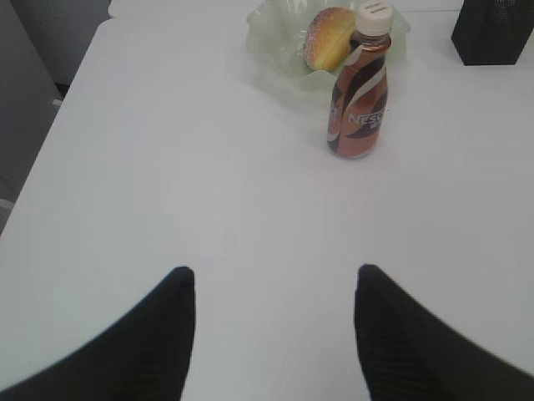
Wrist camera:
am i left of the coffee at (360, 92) yes
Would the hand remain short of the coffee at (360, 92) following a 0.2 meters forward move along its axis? yes
